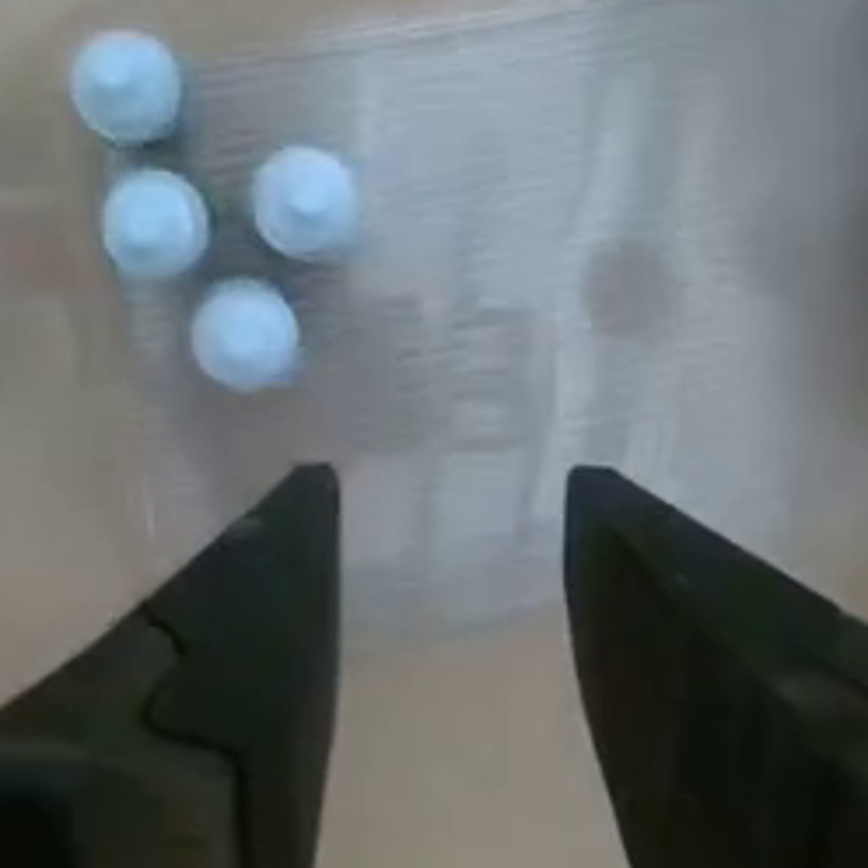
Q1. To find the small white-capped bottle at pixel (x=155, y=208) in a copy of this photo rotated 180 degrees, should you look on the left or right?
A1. right

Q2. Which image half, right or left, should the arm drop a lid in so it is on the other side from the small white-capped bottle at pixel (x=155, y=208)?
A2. right

